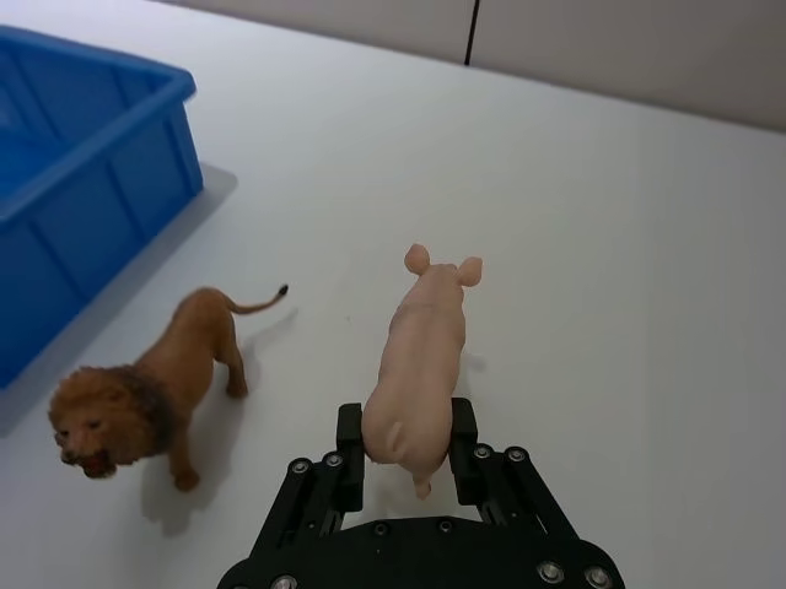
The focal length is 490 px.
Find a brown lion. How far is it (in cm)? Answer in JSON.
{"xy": [157, 384], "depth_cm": 16.0}
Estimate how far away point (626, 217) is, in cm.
32.0
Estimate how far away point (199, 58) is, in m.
0.430
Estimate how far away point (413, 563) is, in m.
0.100
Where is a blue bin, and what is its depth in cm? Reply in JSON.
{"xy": [114, 138], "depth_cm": 22.7}
